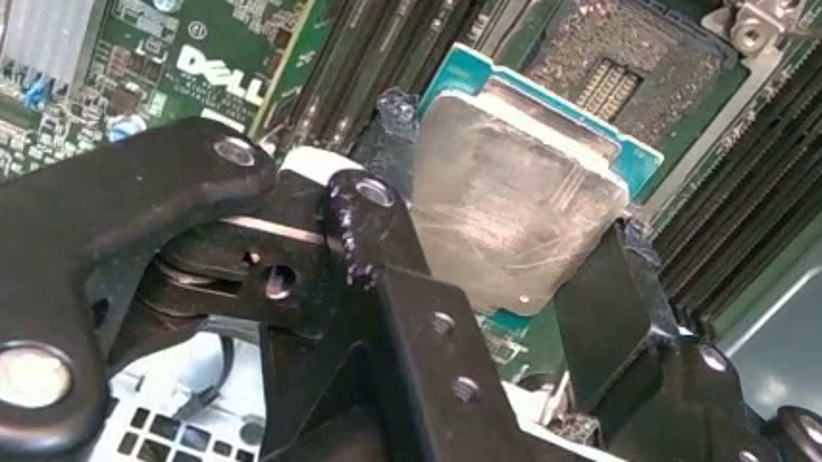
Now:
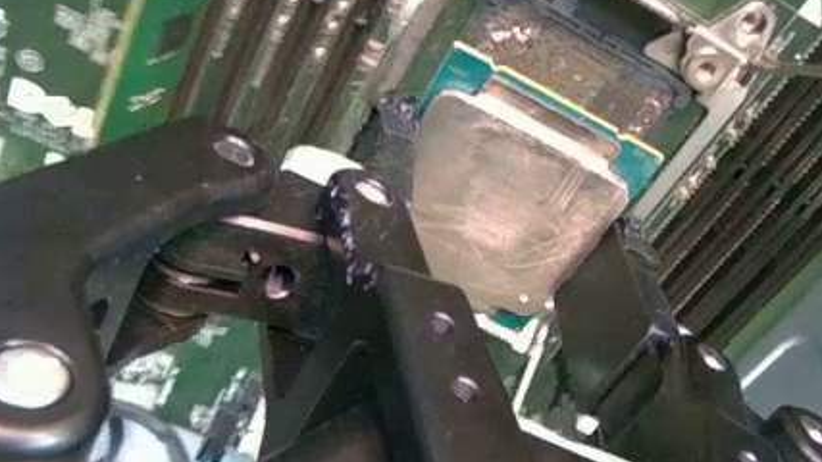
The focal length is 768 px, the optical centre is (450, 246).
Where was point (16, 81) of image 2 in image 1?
[185, 48]
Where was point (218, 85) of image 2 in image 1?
[354, 50]
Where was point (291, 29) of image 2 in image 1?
[418, 4]
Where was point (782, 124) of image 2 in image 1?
[811, 81]
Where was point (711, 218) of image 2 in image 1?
[749, 163]
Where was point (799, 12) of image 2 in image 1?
out of view
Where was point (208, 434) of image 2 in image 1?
hidden
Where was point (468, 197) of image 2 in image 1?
moved
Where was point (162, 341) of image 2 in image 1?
on the gripper
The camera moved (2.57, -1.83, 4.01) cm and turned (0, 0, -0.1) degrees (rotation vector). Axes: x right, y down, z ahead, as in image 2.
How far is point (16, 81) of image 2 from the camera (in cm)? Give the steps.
In image 1: (185, 48)
Lens distortion: small
With the camera's turn undone = (185, 48) rotated by (0, 0, 0.1) degrees = (185, 48)
Shift in x = 185 - 16 = 169 px
Pixels from centre = 185 - 450 = -265 px
Depth = (focal length * move right - pixels from centre * move ahead) / shift = (768 * 2.57 - (-265) * 4.01) / 169 = (1973.76 - (-1062.65)) / 169 = 3036.41 / 169 = 18.0 cm
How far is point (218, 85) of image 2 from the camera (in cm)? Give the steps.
In image 1: (354, 50)
Lens distortion: small
With the camera's turn undone = (354, 50) rotated by (0, 0, 0.1) degrees = (354, 50)
Shift in x = 354 - 218 = 136 px
Pixels from centre = 354 - 450 = -96 px
Depth = (focal length * move right - pixels from centre * move ahead) / shift = (768 * 2.57 - (-96) * 4.01) / 136 = (1973.76 - (-384.96)) / 136 = 2358.72 / 136 = 17.3 cm
